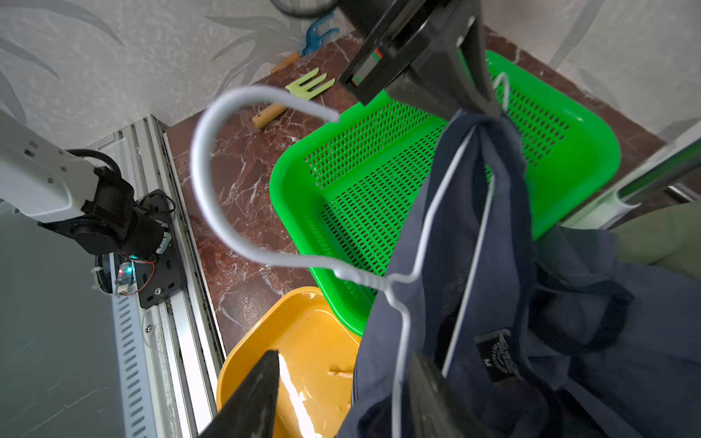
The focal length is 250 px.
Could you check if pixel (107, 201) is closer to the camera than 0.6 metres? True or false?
true
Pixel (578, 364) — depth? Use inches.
Roughly 9.8 inches.
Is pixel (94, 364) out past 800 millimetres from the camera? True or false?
false
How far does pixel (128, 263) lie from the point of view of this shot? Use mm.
Around 400 millimetres.
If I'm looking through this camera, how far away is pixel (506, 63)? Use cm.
I'd say 34.2 centimetres.
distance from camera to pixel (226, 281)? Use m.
It's 0.379 metres away.
